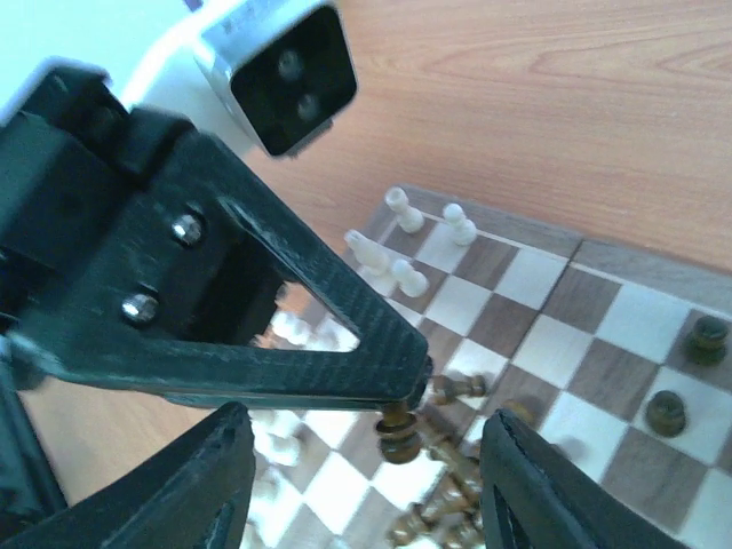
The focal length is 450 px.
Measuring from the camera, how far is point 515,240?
262 millimetres

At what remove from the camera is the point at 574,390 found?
0.683ft

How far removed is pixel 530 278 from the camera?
0.246 meters

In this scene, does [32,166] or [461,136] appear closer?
[32,166]

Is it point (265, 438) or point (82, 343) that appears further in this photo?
point (265, 438)

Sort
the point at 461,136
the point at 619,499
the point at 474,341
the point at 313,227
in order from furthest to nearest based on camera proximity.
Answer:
1. the point at 313,227
2. the point at 461,136
3. the point at 474,341
4. the point at 619,499

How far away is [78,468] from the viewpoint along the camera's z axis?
0.382m

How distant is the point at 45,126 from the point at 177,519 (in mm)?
88

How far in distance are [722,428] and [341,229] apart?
27.3cm

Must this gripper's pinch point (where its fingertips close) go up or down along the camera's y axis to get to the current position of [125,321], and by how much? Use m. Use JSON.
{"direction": "up", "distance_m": 0.022}

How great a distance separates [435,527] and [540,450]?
6.39 inches

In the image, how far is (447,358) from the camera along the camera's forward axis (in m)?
0.246

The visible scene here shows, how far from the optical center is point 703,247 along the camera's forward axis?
23.5cm

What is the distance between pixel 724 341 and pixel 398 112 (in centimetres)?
31.6

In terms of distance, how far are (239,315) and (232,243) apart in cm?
2.9

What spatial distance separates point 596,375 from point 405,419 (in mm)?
143

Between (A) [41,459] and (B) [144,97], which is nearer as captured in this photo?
(B) [144,97]

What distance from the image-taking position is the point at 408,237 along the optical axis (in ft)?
0.991

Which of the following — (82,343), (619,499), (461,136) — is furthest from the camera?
(461,136)

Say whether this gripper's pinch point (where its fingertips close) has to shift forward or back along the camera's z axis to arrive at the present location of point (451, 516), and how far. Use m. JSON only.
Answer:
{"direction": "forward", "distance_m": 0.109}

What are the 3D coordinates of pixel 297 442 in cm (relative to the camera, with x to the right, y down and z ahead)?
(-3.9, 9.9, 26.1)

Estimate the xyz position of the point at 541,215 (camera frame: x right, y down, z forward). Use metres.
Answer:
(0.115, -0.037, 0.291)

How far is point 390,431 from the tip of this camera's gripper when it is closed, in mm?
12

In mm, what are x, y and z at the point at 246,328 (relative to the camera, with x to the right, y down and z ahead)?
(-37, 18, 140)

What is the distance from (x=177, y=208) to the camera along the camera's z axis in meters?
0.106

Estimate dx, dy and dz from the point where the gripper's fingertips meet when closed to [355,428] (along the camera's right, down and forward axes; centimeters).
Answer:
(-0.7, 5.5, 15.6)

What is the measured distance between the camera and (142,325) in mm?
101
